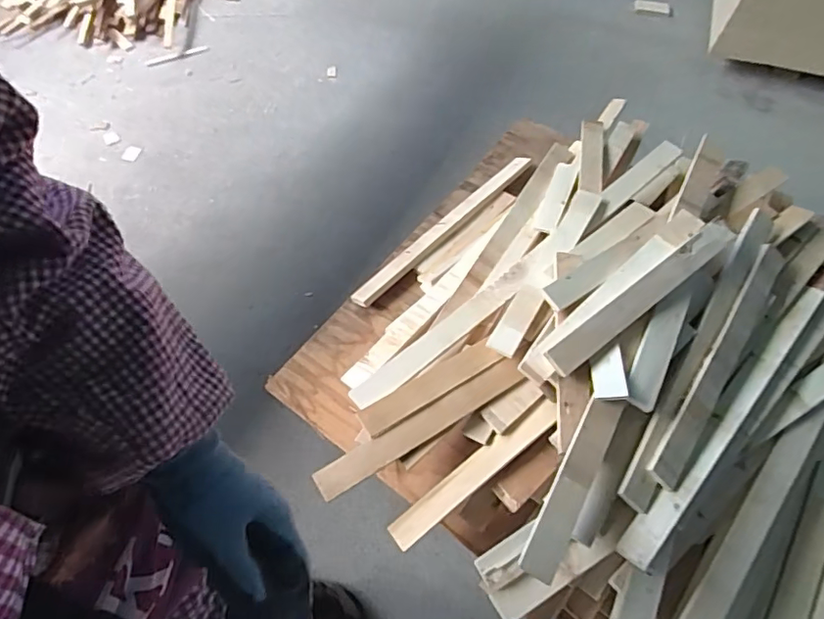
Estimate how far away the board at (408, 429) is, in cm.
91.6
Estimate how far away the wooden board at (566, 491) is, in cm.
81.7
